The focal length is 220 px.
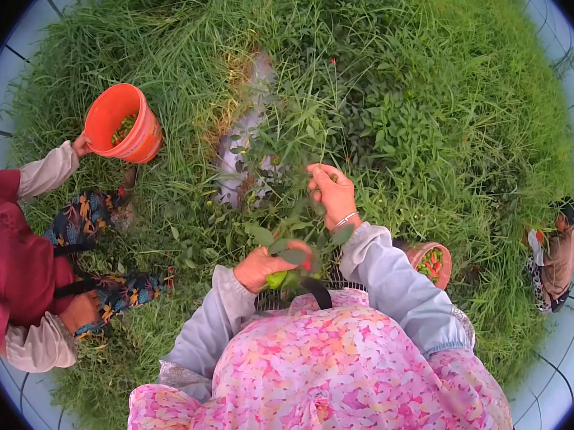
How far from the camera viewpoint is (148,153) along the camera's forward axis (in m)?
0.862

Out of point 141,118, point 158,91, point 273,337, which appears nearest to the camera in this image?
point 273,337

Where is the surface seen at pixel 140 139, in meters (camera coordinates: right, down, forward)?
(-0.600, -0.308, 0.715)

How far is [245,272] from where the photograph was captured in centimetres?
34.4

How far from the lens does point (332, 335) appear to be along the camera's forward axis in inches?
8.73

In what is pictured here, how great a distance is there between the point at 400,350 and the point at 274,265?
222 millimetres

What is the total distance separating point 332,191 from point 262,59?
3.688 feet

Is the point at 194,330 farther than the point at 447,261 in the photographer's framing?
No

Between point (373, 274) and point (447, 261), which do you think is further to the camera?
point (447, 261)

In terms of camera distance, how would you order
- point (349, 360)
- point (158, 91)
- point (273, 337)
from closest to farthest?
point (349, 360) → point (273, 337) → point (158, 91)

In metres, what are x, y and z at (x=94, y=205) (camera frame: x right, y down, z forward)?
(-0.829, -0.043, 0.673)

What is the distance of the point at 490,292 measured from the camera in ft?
2.864

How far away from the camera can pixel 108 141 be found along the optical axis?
76.3 cm

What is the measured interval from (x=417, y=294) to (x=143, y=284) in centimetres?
103.7

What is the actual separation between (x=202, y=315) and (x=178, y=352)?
79mm

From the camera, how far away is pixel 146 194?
104.6 cm

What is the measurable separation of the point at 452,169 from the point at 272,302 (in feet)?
2.819

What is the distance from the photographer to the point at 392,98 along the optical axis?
0.693m

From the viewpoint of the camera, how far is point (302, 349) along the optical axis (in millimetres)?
216

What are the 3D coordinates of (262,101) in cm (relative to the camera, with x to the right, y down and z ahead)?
(-13.0, -59.2, 103.3)

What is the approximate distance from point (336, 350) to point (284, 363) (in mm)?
58

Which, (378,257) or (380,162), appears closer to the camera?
(378,257)

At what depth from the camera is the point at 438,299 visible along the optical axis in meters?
0.232
